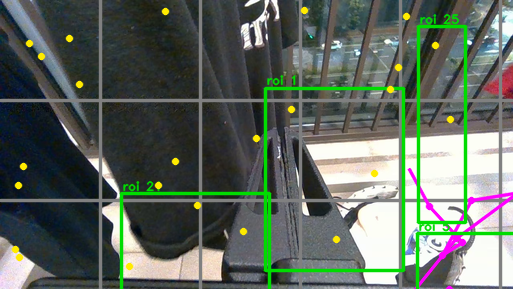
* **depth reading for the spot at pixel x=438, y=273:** 28 inches
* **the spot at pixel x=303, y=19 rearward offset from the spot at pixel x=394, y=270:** 6 inches
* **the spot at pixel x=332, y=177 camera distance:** 44 inches
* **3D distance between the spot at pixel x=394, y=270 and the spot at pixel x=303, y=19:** 32 inches
